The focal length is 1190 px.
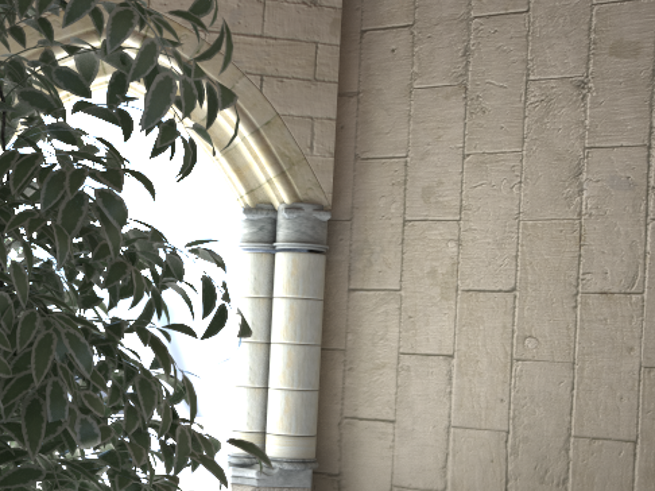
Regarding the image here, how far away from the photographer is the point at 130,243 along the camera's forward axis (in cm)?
162

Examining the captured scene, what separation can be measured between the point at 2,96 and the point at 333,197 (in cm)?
482

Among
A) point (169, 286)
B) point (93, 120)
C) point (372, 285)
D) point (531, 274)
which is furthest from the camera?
point (93, 120)

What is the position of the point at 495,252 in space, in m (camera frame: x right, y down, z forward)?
(0.82, 0.04, 5.89)

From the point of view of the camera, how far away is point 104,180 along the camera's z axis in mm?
1326

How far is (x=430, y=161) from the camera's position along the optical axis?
6.13 metres

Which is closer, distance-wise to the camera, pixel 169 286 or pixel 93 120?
pixel 169 286

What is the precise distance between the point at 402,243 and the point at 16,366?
484 centimetres

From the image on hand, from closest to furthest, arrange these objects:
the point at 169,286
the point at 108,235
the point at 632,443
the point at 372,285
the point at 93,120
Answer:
the point at 108,235
the point at 169,286
the point at 632,443
the point at 372,285
the point at 93,120

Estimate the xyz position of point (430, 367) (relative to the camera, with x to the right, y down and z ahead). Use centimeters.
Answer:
(52, 61, 599)

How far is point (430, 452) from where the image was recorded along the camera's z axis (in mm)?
5939

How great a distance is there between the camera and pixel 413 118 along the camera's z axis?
621cm

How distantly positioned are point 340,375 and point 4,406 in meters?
4.98

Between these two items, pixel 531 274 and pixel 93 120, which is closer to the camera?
pixel 531 274

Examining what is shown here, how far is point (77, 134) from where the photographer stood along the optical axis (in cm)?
178

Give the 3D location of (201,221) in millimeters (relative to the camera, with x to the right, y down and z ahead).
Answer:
(-825, -149, 7865)

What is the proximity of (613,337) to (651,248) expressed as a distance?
0.44 meters

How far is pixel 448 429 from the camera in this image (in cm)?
591

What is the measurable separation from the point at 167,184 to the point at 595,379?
3379mm

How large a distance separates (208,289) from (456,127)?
4.50m

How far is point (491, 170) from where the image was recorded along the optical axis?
5956mm

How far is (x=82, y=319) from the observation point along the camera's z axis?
4.98ft

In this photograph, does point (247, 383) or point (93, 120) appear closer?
point (247, 383)
